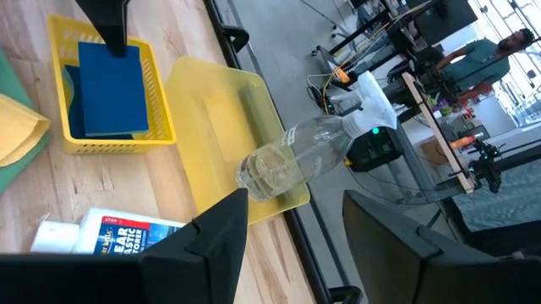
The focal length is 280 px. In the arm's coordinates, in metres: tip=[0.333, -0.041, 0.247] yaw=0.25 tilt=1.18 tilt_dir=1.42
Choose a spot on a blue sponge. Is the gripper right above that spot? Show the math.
Blue sponge: at (113, 101)
Spot straight below the gripper: (93, 296)
Gap right in the image ≈ -0.061 m, after correcting for the viewing angle (in raw pixels, the point is right of the landing spot)
Gap up in the image ≈ 0.184 m
Image right, in the arm's axes = (cos(yaw), sin(yaw)) = (cos(0.25), sin(0.25)) = (0.969, 0.247)
Image up, in the arm's axes = (-sin(yaw), cos(yaw)) = (-0.247, 0.969)
Move = gap right × image right + gap up × image up = -0.061 × (0.969, 0.247) + 0.184 × (-0.247, 0.969) = (-0.105, 0.163) m
New position = tip + move = (0.333, -0.041) + (-0.105, 0.163) = (0.228, 0.122) m
Length of the move = √((-0.105)² + 0.163²) = 0.194 m
Lined up (within 0.02 m)? 0.194 ≥ 0.02, so no
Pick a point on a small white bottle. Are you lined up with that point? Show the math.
Small white bottle: at (113, 232)
Spot straight below the gripper: (93, 296)
Gap right in the image ≈ -0.010 m, after correcting for the viewing angle (in raw pixels, the point is right of the landing spot)
Gap up in the image ≈ 0.050 m
Image right, in the arm's axes = (cos(yaw), sin(yaw)) = (cos(0.25), sin(0.25)) = (0.969, 0.247)
Image up, in the arm's axes = (-sin(yaw), cos(yaw)) = (-0.247, 0.969)
Move = gap right × image right + gap up × image up = -0.010 × (0.969, 0.247) + 0.050 × (-0.247, 0.969) = (-0.022, 0.046) m
New position = tip + move = (0.333, -0.041) + (-0.022, 0.046) = (0.311, 0.005) m
Length of the move = √((-0.022)² + 0.046²) = 0.051 m
Lined up (within 0.02 m)? 0.051 ≥ 0.02, so no
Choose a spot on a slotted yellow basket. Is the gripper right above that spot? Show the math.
Slotted yellow basket: at (70, 30)
Spot straight below the gripper: (93, 296)
Gap right in the image ≈ -0.131 m
Gap up in the image ≈ 0.244 m
Image right, in the arm's axes = (cos(yaw), sin(yaw)) = (cos(0.25), sin(0.25)) = (0.969, 0.247)
Image up, in the arm's axes = (-sin(yaw), cos(yaw)) = (-0.247, 0.969)
Move = gap right × image right + gap up × image up = -0.131 × (0.969, 0.247) + 0.244 × (-0.247, 0.969) = (-0.187, 0.204) m
New position = tip + move = (0.333, -0.041) + (-0.187, 0.204) = (0.146, 0.163) m
Length of the move = √((-0.187)² + 0.204²) = 0.277 m
Lined up (within 0.02 m)? 0.277 ≥ 0.02, so no
